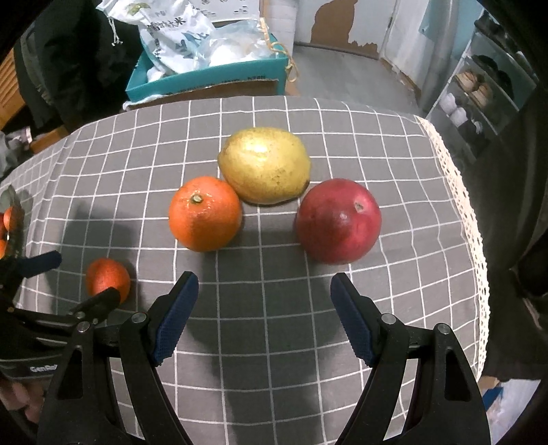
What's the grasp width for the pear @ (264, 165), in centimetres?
7.9 cm

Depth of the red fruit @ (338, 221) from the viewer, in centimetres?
13.9 cm

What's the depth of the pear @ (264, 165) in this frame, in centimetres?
15.4 cm

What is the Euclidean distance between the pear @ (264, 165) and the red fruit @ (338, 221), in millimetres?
67 mm

